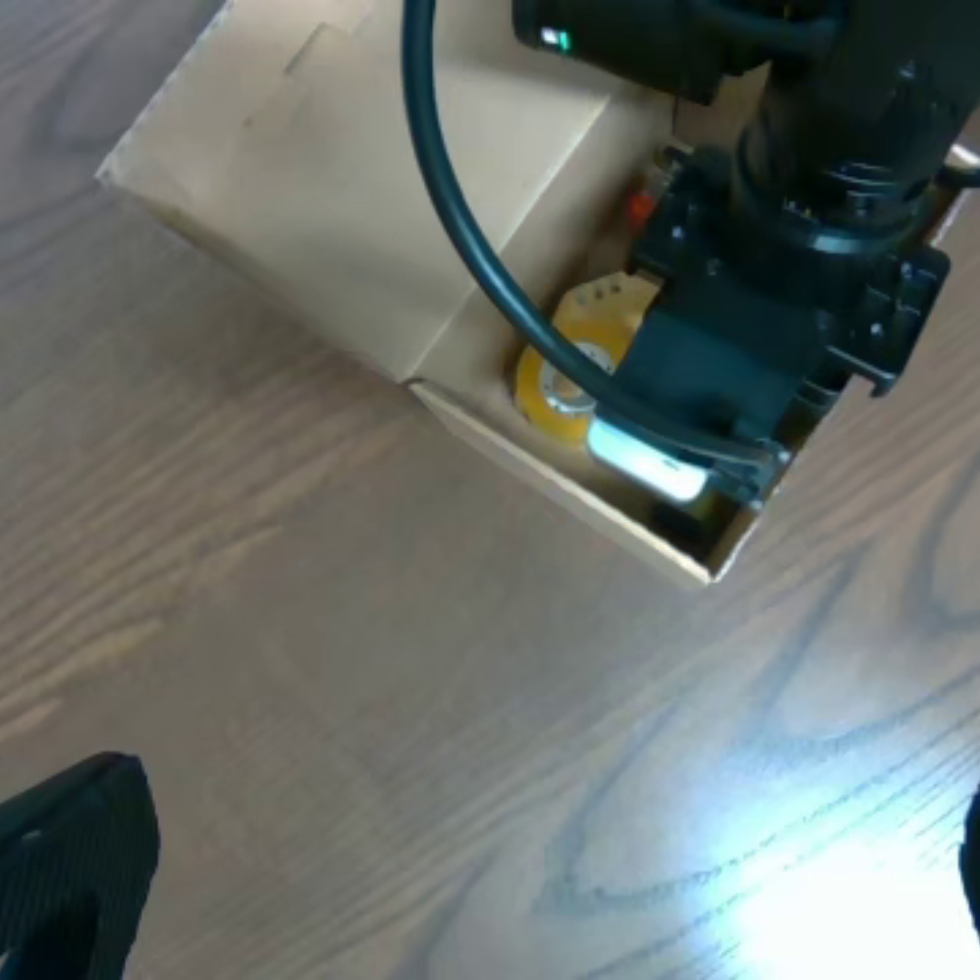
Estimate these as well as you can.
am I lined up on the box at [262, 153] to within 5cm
Nope.
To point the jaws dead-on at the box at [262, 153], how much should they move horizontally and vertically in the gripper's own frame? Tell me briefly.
Go 12cm to the left and 4cm up.
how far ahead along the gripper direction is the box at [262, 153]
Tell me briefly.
Close to 32cm.
